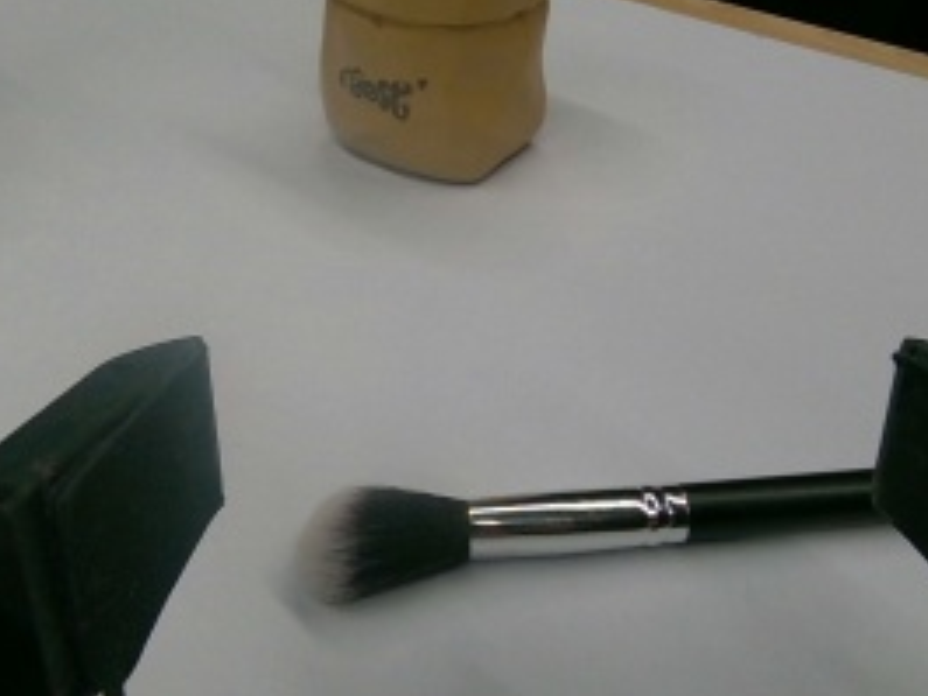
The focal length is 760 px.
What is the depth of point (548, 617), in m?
0.153
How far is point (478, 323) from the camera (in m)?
0.221
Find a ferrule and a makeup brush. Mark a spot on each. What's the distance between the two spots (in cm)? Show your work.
Ferrule: at (579, 522), depth: about 15.4 cm
Makeup brush: at (390, 536), depth: about 14.8 cm
Gap across the image: about 3.8 cm
Depth gap = 15.4 - 14.8 = 0.6 cm
Distance = sqrt(gap across the image^2 + depth gap^2) = sqrt(3.8^2 + 0.6^2) = 3.8 cm
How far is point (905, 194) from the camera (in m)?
0.279
